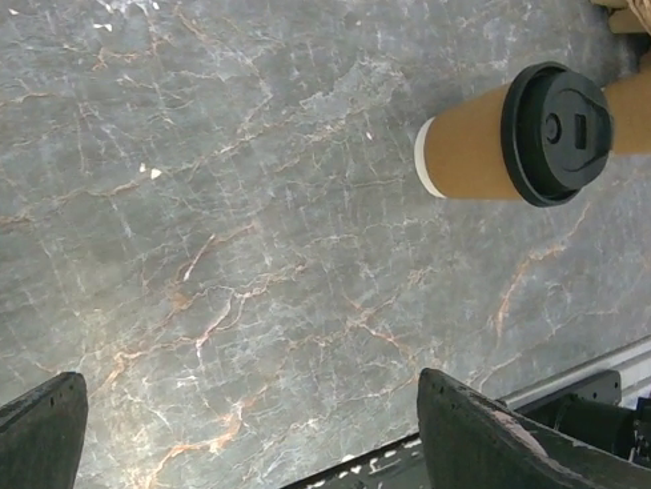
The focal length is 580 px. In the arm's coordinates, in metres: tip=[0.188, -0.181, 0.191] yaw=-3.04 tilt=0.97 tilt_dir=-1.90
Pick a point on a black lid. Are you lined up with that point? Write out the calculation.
Black lid: at (555, 108)
Where the gripper would land if lowered vertically: (74, 338)
Offset right in the picture ≈ 0.256 m
Offset up in the picture ≈ 0.132 m
Picture right, in the arm's axes = (cos(yaw), sin(yaw)) = (cos(-3.04), sin(-3.04)) = (-0.995, -0.101)
Picture up, in the arm's axes = (-sin(yaw), cos(yaw)) = (0.101, -0.995)
Move = offset right × picture right + offset up × picture up = 0.256 × (-0.995, -0.101) + 0.132 × (0.101, -0.995) = (-0.241, -0.157) m
Goal = tip + move = (0.188, -0.181) + (-0.241, -0.157) = (-0.053, -0.338) m
Distance to move = √((-0.241)² + (-0.157)²) = 0.288 m
Lined up (within 0.02 m)? 0.288 ≥ 0.02, so no
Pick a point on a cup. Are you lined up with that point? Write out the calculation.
Cup: at (519, 144)
Where the gripper would land if lowered vertically: (74, 338)
Offset right in the picture ≈ 0.237 m
Offset up in the picture ≈ 0.110 m
Picture right, in the arm's axes = (cos(yaw), sin(yaw)) = (cos(-3.04), sin(-3.04)) = (-0.995, -0.101)
Picture up, in the arm's axes = (-sin(yaw), cos(yaw)) = (0.101, -0.995)
Move = offset right × picture right + offset up × picture up = 0.237 × (-0.995, -0.101) + 0.110 × (0.101, -0.995) = (-0.225, -0.133) m
Goal = tip + move = (0.188, -0.181) + (-0.225, -0.133) = (-0.037, -0.314) m
Distance to move = √((-0.225)² + (-0.133)²) = 0.261 m
Lined up (within 0.02 m)? 0.261 ≥ 0.02, so no
